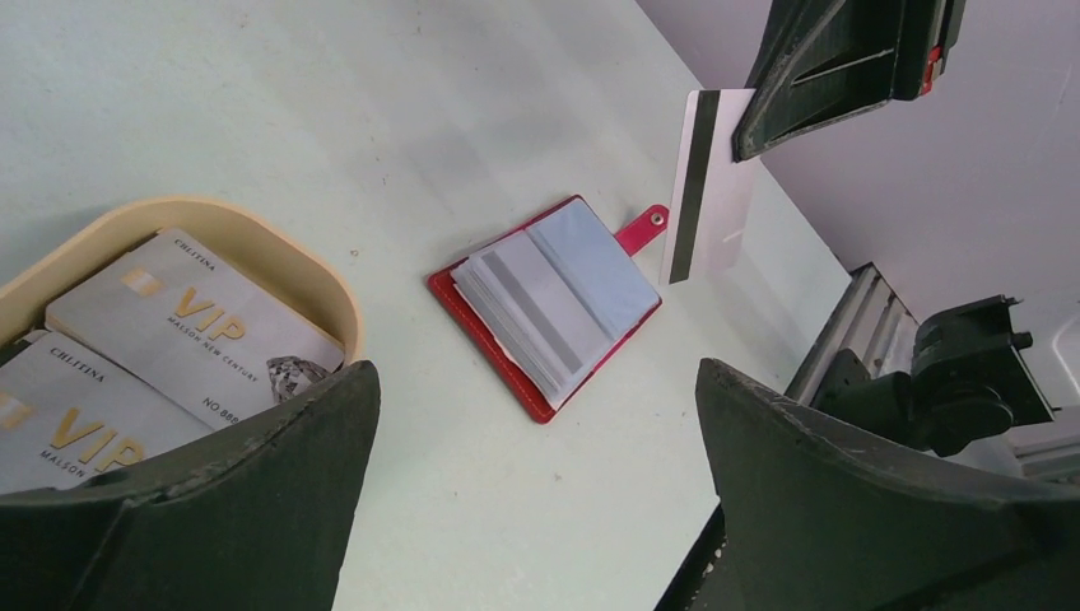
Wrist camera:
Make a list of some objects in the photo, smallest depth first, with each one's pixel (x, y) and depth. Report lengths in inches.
white VIP card box: [69, 416]; 6.8 in
white VIP card box: [170, 311]; 8.0 in
beige oval tray: [262, 253]; 9.0 in
red card holder: [642, 231]; 16.7 in

